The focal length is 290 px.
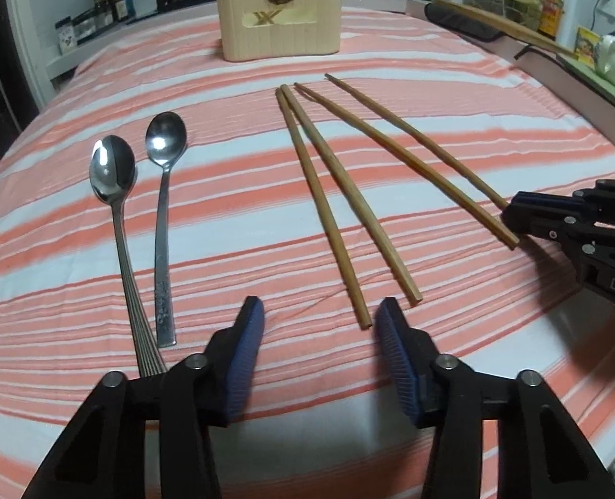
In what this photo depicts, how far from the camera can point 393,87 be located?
0.852 feet

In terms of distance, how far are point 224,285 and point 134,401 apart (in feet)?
0.247

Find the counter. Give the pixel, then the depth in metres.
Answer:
(537, 106), 0.259 metres

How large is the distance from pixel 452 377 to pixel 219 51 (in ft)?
1.563

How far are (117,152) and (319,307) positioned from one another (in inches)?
7.13

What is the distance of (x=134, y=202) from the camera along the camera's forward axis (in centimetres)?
17.2

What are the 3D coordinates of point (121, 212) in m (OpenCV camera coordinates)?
(-0.123, -0.023, 0.166)

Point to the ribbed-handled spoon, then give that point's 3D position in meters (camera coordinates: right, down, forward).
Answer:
(119, 221), at (-0.121, -0.016, 0.161)

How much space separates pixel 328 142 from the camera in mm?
198

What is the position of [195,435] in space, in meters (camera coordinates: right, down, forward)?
(-0.025, 0.042, 0.053)

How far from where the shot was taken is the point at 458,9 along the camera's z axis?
0.403 meters

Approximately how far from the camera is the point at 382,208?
160 millimetres

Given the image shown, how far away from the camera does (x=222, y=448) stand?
0.091 m

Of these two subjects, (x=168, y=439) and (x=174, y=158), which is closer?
(x=168, y=439)

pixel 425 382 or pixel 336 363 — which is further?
pixel 336 363

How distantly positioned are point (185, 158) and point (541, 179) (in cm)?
28.0

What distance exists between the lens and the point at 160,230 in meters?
0.156

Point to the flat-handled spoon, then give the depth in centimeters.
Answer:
[164,211], 16.5 centimeters

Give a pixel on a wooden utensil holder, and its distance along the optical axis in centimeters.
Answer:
(281, 13), 27.5 centimeters

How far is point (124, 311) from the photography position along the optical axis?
0.126m

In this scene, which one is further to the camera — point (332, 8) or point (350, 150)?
point (332, 8)
